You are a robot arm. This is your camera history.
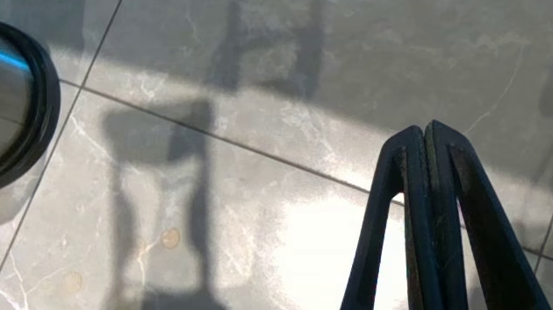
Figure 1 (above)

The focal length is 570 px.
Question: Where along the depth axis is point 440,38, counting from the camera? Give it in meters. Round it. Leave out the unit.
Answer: 0.67

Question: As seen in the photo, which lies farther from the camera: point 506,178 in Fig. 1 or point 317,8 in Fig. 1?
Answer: point 317,8 in Fig. 1

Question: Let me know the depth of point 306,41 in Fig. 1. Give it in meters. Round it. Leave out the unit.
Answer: 0.72

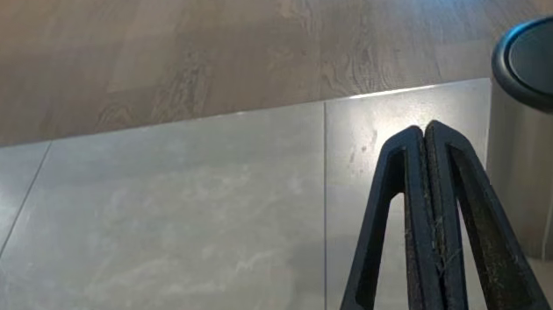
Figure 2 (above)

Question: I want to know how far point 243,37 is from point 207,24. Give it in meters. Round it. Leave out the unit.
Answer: 0.13

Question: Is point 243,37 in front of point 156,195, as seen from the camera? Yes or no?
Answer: no

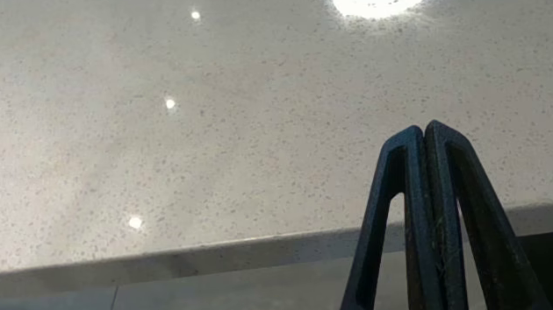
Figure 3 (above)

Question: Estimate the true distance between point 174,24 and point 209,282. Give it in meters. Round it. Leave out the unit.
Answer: 0.89

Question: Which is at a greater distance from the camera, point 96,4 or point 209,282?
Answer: point 209,282

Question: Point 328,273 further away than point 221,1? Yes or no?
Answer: yes

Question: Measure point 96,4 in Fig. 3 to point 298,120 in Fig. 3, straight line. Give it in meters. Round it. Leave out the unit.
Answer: 0.35

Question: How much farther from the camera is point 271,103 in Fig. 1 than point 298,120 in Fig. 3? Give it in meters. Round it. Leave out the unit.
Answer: 0.21

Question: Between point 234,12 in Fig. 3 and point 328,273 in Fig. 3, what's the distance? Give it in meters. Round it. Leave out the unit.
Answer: 0.84

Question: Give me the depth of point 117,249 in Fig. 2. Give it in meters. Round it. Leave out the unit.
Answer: 1.07

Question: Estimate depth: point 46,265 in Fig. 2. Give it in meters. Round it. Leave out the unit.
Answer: 1.08

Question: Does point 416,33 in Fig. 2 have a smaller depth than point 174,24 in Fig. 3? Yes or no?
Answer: no

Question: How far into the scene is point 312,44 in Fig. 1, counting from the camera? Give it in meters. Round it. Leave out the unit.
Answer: 0.71

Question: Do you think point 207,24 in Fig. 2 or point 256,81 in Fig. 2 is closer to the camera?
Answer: point 256,81 in Fig. 2

